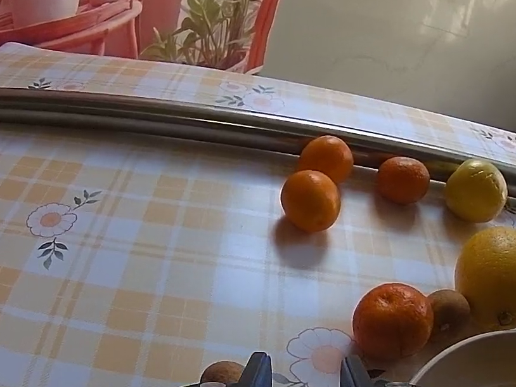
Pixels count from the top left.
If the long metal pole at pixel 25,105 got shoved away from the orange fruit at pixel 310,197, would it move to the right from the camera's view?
no

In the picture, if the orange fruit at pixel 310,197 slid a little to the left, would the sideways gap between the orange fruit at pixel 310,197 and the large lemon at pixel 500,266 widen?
yes

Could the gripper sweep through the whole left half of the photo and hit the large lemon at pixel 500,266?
no

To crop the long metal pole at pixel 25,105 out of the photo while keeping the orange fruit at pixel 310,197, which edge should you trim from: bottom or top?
top

